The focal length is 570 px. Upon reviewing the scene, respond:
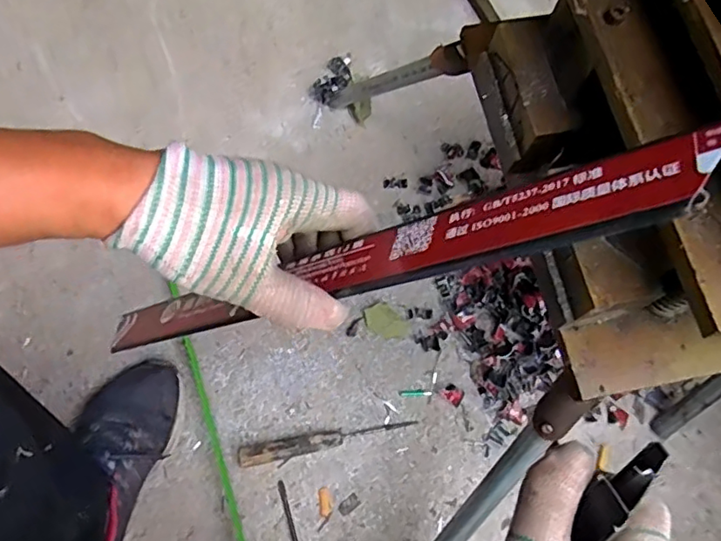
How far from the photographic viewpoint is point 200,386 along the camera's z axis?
73.8cm

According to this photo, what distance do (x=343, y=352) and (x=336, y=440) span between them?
0.115m

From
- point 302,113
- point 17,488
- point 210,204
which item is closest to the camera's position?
point 210,204

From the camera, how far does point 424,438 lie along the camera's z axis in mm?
734

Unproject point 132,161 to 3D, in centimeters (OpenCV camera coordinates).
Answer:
(-11.3, -5.3, 28.0)

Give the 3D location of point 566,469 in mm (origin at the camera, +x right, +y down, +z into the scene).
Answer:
(100, 96, 282)

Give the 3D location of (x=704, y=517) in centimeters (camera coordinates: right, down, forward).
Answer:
(41.9, 30.1, 71.1)

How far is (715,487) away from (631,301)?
0.474 meters

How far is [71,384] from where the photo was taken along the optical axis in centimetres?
72.9

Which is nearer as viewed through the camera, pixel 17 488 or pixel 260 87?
pixel 17 488

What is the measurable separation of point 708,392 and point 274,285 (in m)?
0.629

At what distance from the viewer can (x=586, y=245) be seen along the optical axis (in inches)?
16.45

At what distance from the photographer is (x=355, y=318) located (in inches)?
30.91

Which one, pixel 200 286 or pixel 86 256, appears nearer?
pixel 200 286

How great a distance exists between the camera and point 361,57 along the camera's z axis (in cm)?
95.9

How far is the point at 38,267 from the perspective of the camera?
779 millimetres

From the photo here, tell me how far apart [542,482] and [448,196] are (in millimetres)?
628

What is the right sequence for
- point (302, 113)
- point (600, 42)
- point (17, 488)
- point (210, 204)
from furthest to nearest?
point (302, 113)
point (17, 488)
point (600, 42)
point (210, 204)

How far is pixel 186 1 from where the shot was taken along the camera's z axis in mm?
953

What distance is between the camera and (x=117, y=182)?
27.1cm

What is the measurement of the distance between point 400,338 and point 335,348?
0.297 ft

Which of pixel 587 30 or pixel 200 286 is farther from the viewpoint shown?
pixel 587 30

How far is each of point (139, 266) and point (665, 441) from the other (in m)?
0.733
